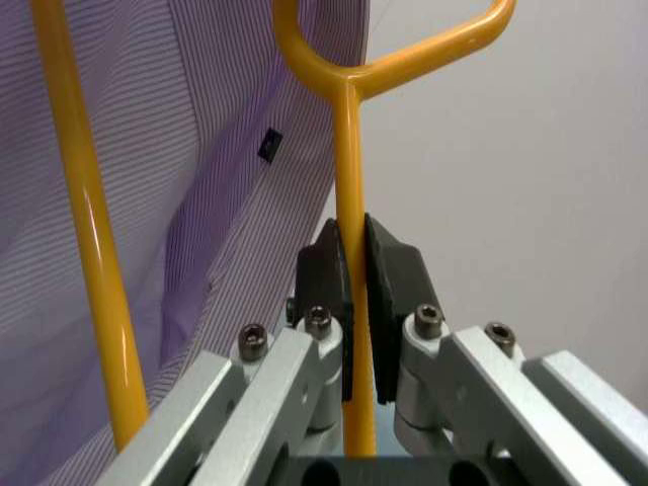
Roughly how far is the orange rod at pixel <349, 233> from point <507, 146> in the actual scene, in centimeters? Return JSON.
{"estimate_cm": 60.9}
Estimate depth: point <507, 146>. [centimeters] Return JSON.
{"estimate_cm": 61.7}
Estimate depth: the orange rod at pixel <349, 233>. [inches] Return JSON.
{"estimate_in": 5.2}
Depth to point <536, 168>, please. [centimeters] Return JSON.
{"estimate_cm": 60.8}
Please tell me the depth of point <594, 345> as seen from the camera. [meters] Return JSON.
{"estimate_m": 0.577}
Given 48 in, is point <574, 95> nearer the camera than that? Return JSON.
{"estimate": true}
